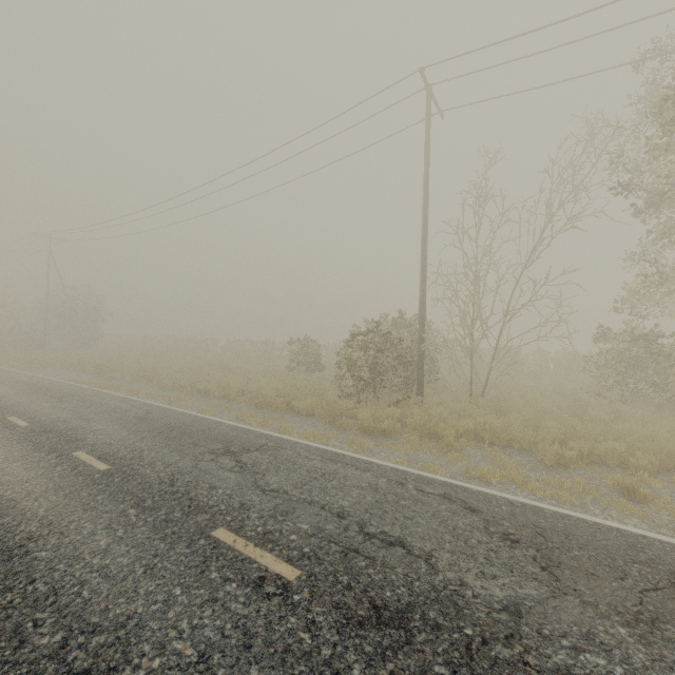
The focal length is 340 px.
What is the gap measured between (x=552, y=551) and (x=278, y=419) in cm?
817

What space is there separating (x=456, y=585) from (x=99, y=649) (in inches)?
139

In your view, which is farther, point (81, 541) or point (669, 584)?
point (81, 541)

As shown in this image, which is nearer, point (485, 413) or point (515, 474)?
point (515, 474)

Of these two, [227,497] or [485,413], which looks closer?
[227,497]

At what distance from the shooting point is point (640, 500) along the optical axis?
19.8ft

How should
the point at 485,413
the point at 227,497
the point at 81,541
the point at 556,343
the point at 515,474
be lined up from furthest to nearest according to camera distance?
the point at 556,343 > the point at 485,413 > the point at 515,474 > the point at 227,497 > the point at 81,541

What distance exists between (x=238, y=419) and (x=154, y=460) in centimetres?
394

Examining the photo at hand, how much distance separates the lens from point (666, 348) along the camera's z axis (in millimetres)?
10516

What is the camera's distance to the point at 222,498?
5582mm

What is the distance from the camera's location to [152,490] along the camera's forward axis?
19.1 ft

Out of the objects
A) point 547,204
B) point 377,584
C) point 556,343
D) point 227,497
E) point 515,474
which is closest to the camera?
point 377,584

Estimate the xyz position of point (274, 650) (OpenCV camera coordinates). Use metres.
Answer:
(-0.56, 2.79, 3.01)

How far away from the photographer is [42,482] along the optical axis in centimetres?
614

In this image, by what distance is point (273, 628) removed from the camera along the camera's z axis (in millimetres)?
3227

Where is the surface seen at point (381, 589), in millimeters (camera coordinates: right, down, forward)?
(479, 2751, 3691)

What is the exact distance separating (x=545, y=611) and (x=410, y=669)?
160cm

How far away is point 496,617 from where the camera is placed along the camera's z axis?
3342mm

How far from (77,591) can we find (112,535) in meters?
0.97

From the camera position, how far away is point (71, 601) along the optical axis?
11.7ft

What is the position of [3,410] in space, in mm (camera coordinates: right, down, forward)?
(-10880, 2389, 11000)

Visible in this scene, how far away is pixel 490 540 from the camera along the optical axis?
4.57m
